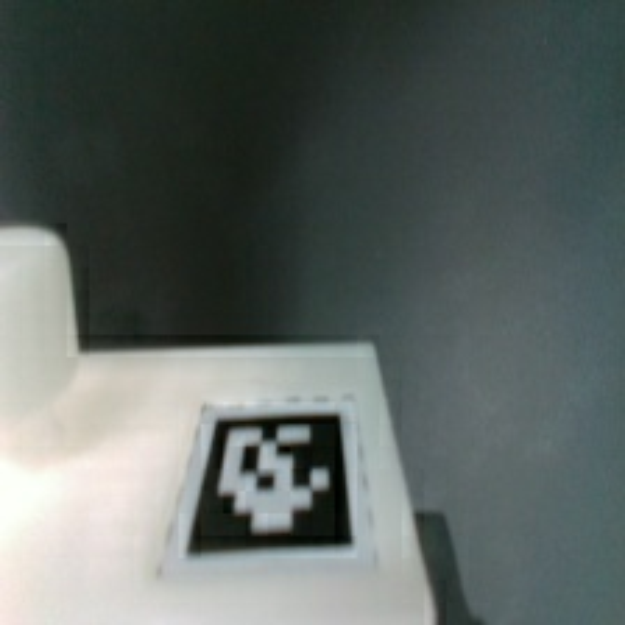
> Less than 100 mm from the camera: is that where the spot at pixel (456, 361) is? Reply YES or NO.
NO
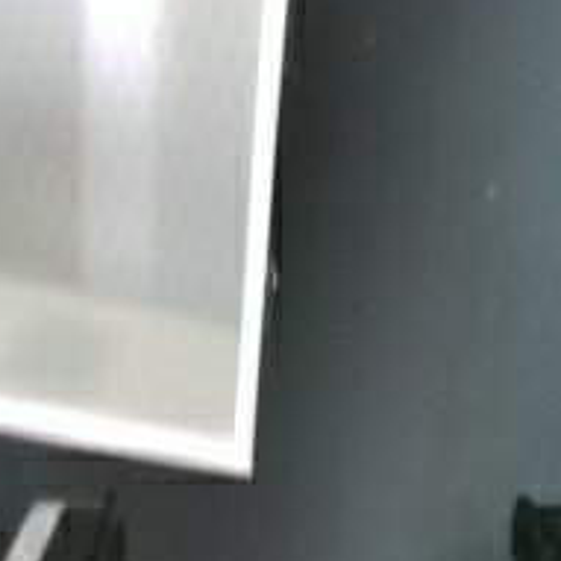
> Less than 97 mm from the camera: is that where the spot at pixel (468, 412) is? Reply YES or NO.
NO
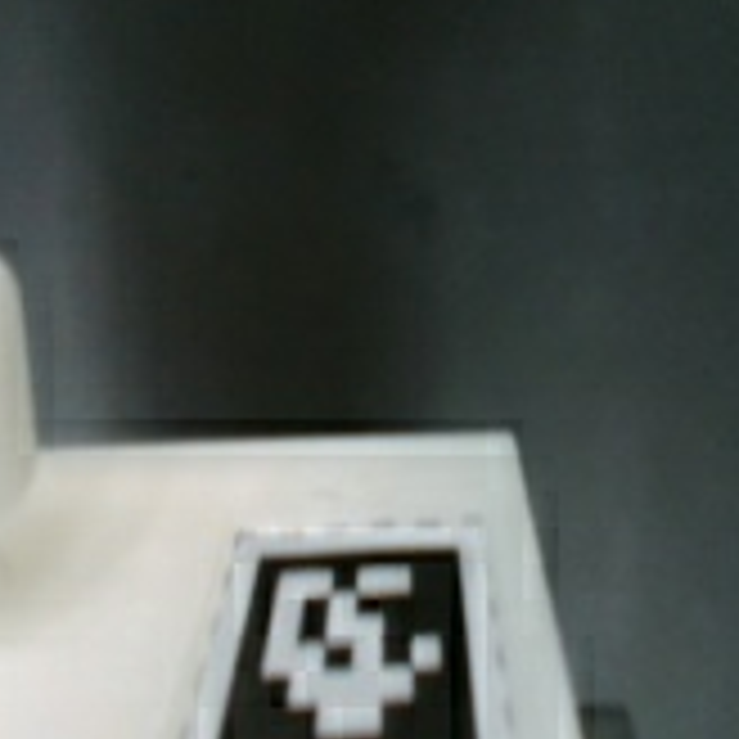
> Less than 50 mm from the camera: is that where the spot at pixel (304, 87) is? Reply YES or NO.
NO
